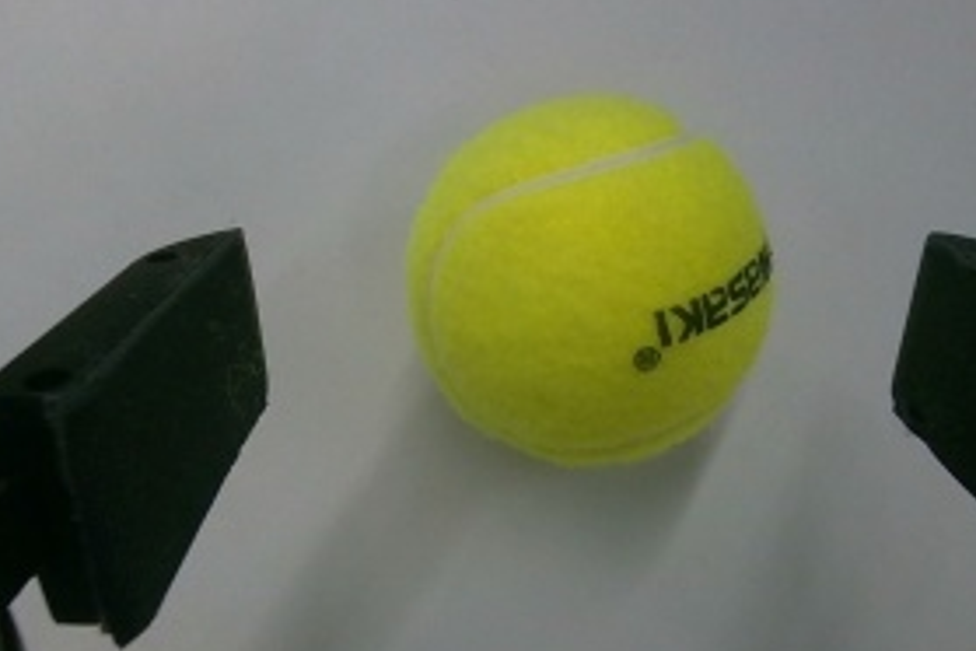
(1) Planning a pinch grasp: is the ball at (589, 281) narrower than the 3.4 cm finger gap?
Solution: Nope
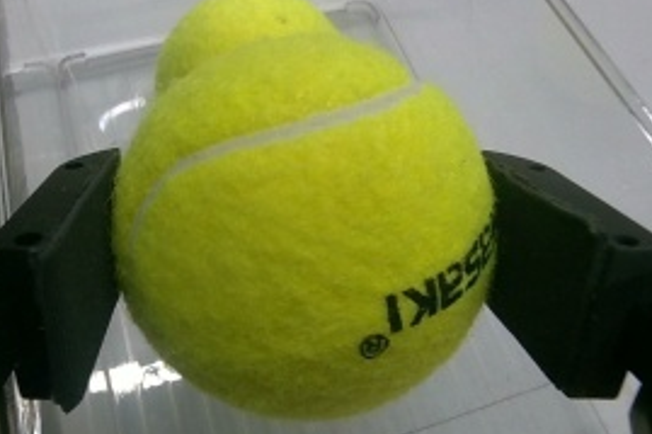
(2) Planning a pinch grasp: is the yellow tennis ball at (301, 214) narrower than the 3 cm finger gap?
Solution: Nope
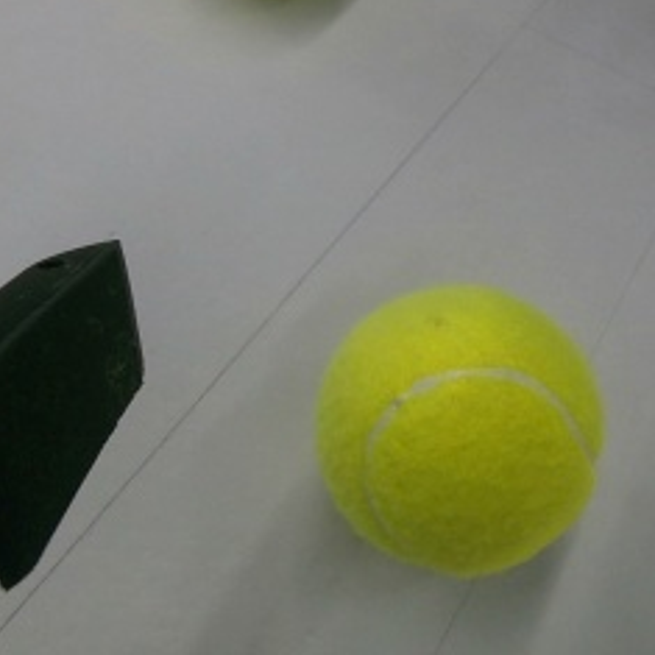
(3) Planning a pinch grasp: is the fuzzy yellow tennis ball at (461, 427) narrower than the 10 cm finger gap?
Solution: Yep
